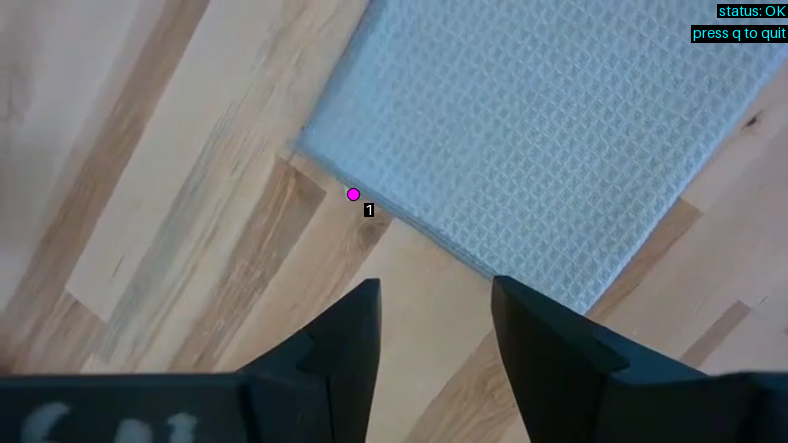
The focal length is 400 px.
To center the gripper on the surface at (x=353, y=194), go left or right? left
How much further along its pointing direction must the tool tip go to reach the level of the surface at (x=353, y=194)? about 14.2 cm
